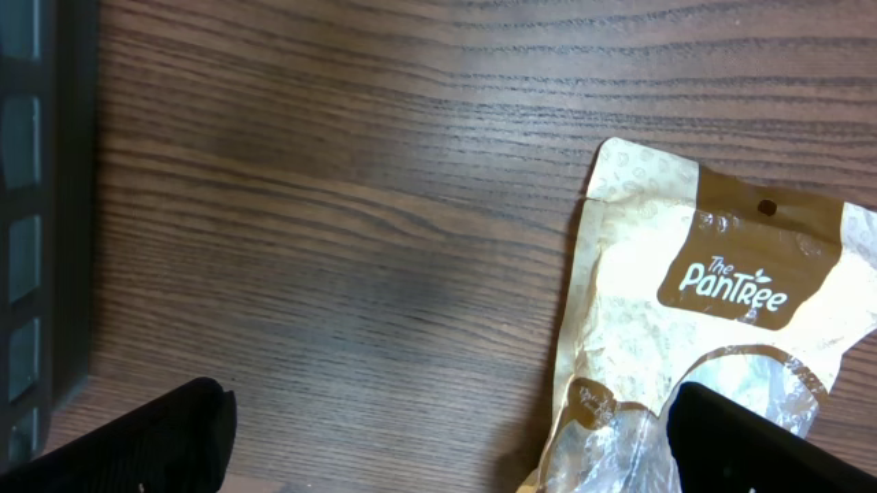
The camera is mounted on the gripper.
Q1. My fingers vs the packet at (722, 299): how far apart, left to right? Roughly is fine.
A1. 13 cm to the right

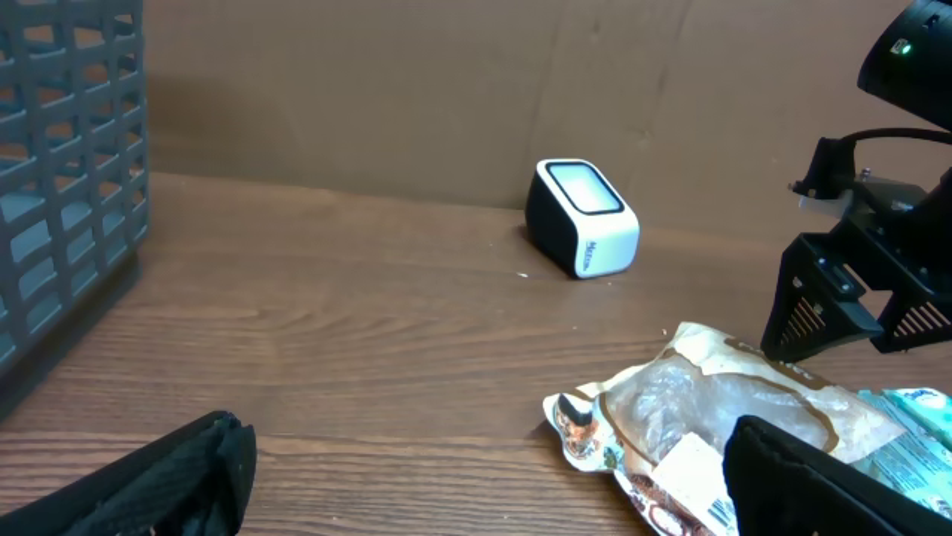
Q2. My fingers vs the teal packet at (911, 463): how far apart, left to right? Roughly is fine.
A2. 29 cm to the right

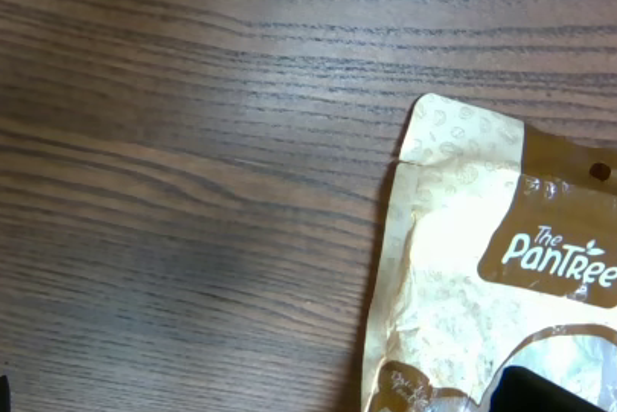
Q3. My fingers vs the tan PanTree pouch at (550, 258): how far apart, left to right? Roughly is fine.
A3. 13 cm to the right

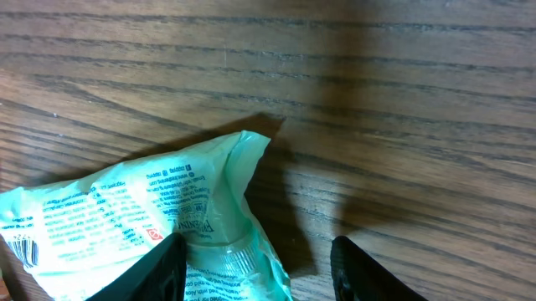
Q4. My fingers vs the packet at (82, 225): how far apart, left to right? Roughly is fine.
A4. 7 cm to the left

